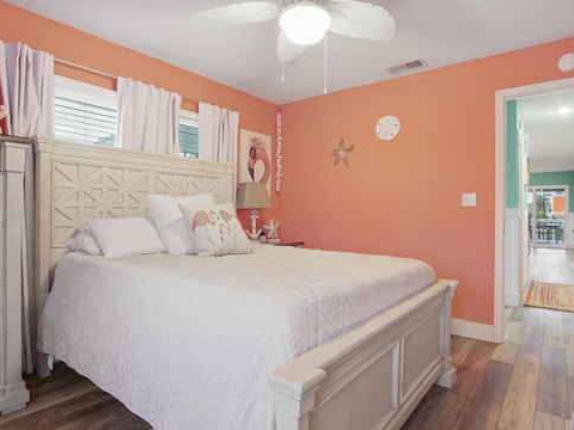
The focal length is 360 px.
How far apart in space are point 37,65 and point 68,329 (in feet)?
5.87

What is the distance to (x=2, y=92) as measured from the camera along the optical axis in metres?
2.29

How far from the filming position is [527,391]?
220 centimetres

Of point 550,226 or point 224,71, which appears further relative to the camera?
point 550,226

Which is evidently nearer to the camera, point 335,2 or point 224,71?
point 335,2

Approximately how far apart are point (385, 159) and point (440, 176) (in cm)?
59

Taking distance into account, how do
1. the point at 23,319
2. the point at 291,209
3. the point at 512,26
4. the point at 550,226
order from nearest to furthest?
the point at 23,319 < the point at 512,26 < the point at 291,209 < the point at 550,226

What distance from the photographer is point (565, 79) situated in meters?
2.78

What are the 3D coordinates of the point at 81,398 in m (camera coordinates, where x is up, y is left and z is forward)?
(-1.05, 1.17, 2.02)

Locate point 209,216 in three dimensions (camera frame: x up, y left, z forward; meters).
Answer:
(-0.01, 0.53, 2.42)

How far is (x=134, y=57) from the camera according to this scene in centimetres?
304

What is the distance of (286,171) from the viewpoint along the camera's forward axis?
4.55 meters

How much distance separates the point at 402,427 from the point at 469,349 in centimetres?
141

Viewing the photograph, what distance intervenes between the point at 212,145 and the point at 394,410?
2868mm

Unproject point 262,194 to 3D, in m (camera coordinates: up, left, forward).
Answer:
(0.23, 0.27, 3.85)

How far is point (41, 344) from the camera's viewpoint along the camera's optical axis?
2210 millimetres

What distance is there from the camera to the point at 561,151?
8.06 m

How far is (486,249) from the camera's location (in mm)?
3120

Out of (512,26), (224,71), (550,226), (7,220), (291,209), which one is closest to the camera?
(7,220)

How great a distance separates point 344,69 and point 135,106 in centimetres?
195

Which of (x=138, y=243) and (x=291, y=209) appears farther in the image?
(x=291, y=209)

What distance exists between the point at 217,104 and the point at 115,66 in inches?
42.8

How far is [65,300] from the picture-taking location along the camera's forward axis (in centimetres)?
210
